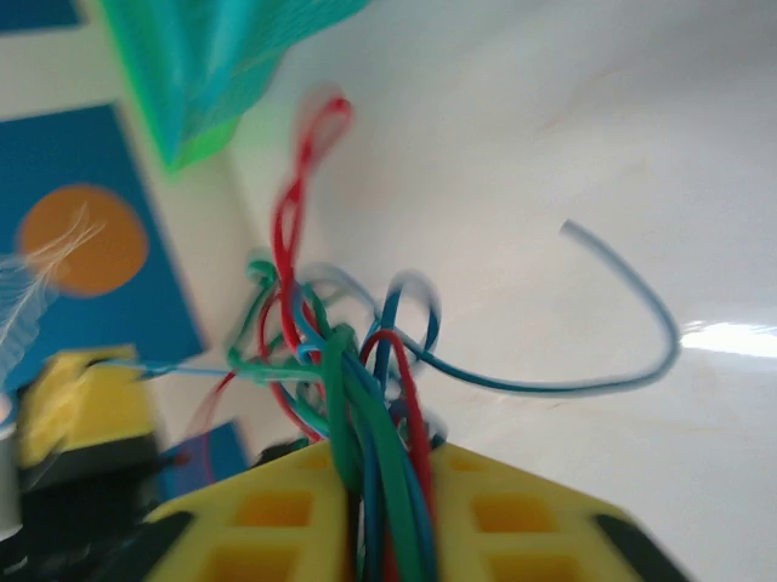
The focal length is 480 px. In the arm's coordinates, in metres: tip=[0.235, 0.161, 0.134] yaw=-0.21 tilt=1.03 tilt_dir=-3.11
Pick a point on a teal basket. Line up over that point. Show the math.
Teal basket: at (176, 36)
Spot straight below the gripper: (742, 270)
Error right in the picture ≈ -0.264 m
Error up in the picture ≈ 0.033 m
Picture right, in the arm's axes = (cos(yaw), sin(yaw)) = (cos(-0.21), sin(-0.21)) = (0.978, -0.208)
Picture up, in the arm's axes = (-sin(yaw), cos(yaw)) = (0.208, 0.978)
Move = error right × picture right + error up × picture up = -0.264 × (0.978, -0.208) + 0.033 × (0.208, 0.978) = (-0.251, 0.087) m
New position = tip + move = (0.235, 0.161) + (-0.251, 0.087) = (-0.016, 0.248) m
Length of the move = √((-0.251)² + 0.087²) = 0.266 m
Lined up before the move (within 0.02 m)? 0.266 ≥ 0.02, so no
